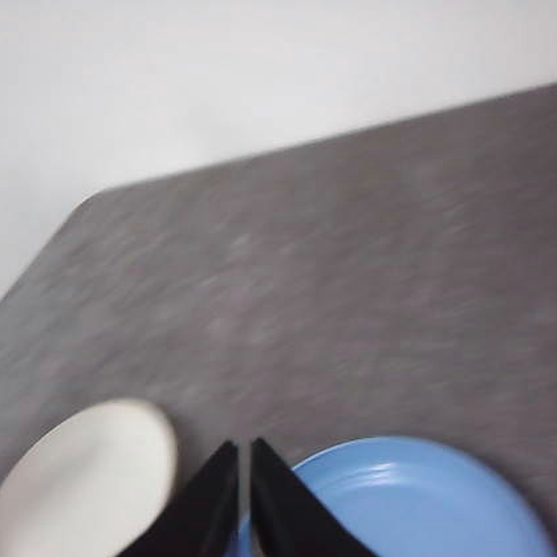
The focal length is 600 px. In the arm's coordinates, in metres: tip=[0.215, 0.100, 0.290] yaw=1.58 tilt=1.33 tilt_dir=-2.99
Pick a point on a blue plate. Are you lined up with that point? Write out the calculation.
Blue plate: pixel (430, 532)
Spot straight below the gripper: below the picture
Error right in the picture ≈ -0.012 m
Error up in the picture ≈ 0.137 m
Picture right, in the arm's axes = (cos(yaw), sin(yaw)) = (cos(1.58), sin(1.58)) = (-0.009, 1.000)
Picture up, in the arm's axes = (-sin(yaw), cos(yaw)) = (-1.000, -0.009)
Move = error right × picture right + error up × picture up = -0.012 × (-0.009, 1.000) + 0.137 × (-1.000, -0.009) = (-0.137, -0.013) m
Target = tip + move = (0.215, 0.100) + (-0.137, -0.013) = (0.078, 0.087) m
Distance to move = √((-0.137)² + (-0.013)²) = 0.138 m
Lined up (within 0.02 m)? 0.138 ≥ 0.02, so no
